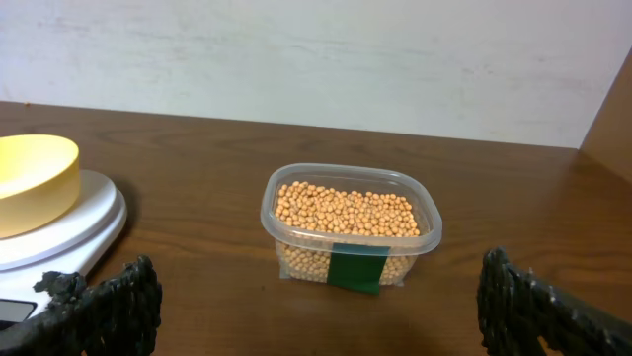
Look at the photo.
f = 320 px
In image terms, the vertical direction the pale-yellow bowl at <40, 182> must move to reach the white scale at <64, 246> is down.
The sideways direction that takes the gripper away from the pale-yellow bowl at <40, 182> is right.
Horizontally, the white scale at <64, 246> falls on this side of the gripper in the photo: left
